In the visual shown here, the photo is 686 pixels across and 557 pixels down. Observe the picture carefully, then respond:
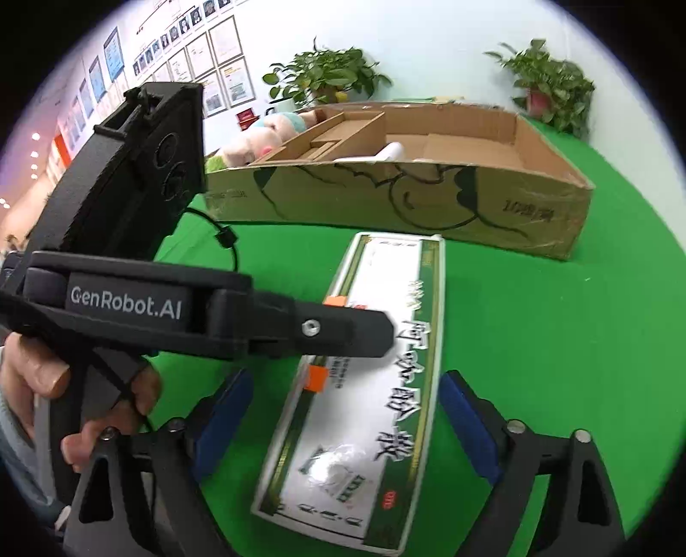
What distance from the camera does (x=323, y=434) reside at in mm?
95

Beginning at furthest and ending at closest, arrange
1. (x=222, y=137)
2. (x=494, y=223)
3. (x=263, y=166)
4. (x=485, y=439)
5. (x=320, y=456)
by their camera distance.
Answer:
(x=222, y=137) > (x=263, y=166) > (x=494, y=223) > (x=320, y=456) > (x=485, y=439)

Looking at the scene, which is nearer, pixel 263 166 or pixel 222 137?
pixel 263 166

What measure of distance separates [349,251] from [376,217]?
0.248ft

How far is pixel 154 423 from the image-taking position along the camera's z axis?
0.137 m

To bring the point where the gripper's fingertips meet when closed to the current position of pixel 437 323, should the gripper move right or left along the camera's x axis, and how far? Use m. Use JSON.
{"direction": "right", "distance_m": 0.043}

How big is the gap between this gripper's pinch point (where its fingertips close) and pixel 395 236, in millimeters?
89

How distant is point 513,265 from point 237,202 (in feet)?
0.915

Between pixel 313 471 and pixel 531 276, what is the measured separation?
0.200 metres

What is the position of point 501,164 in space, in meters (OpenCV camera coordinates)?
(0.231, -0.194, 0.301)

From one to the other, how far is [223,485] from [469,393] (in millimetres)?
138

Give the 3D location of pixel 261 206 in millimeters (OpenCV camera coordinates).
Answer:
(-87, -94, 255)

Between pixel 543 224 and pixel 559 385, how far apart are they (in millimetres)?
125

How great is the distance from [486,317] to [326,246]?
145 mm

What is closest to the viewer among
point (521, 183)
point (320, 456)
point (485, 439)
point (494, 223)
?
point (485, 439)

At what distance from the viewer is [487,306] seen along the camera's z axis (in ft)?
0.530

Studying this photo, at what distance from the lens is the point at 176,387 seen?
155 mm

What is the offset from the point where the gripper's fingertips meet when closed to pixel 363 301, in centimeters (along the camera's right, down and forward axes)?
(0.8, -3.4, 0.4)

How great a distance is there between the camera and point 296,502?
0.079 meters

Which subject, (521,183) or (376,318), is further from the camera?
(521,183)

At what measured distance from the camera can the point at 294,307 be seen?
84 millimetres

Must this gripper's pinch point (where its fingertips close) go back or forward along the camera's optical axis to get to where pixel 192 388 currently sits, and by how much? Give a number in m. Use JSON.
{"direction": "forward", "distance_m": 0.024}

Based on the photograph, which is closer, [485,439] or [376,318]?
[485,439]

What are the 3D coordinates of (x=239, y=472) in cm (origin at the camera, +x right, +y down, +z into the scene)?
(-5.9, 9.8, 11.4)

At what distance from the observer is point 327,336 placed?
86 mm

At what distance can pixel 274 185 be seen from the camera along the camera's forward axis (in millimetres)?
228

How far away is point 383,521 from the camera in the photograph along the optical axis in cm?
7.1
